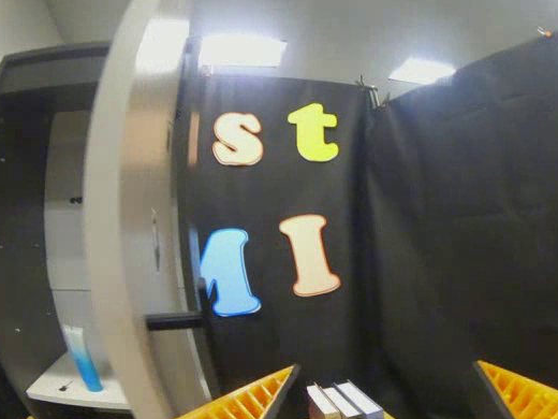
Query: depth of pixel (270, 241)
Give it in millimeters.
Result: 1245 mm
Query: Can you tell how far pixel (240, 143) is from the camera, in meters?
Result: 1.338 m
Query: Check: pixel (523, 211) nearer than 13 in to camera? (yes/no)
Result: No
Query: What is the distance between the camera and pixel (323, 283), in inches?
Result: 48.0 in
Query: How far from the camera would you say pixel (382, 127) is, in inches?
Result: 51.9 in
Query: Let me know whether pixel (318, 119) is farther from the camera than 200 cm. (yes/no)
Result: No
